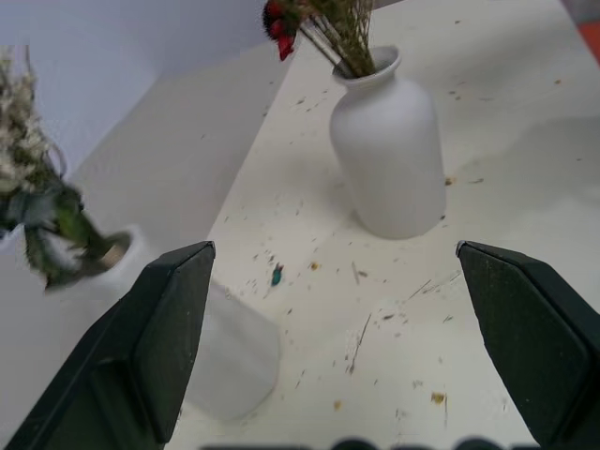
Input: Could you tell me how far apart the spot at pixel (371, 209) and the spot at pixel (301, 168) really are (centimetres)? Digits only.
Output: 16.0
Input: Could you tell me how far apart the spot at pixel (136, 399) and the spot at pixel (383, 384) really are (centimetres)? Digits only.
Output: 20.3
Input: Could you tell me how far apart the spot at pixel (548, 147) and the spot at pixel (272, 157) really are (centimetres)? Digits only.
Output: 29.4
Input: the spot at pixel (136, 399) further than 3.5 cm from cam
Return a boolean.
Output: True
